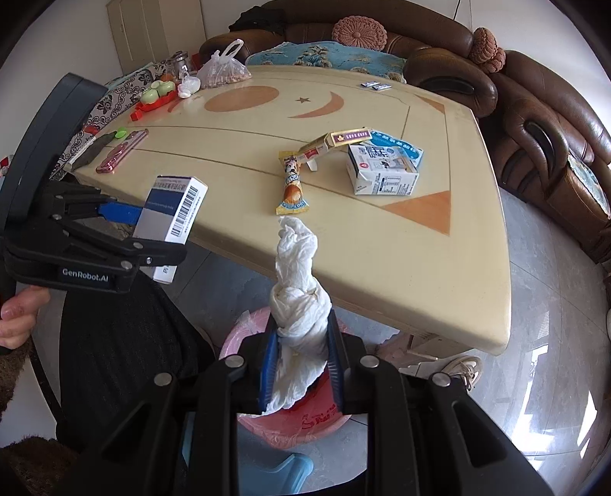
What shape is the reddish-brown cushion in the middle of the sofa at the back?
round
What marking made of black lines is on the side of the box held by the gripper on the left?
a barcode
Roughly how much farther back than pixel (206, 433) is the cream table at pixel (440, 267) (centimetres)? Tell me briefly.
Around 20.6 cm, I think.
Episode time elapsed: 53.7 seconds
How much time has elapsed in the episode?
53.7 seconds
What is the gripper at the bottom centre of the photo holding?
a twisted white tissue or cloth
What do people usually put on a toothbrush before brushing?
toothpaste
